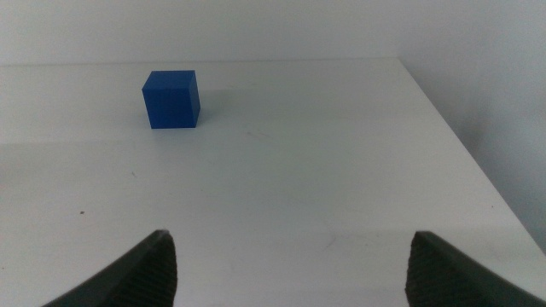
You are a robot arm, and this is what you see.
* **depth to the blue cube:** 42.7 centimeters
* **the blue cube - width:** 6.2 centimeters
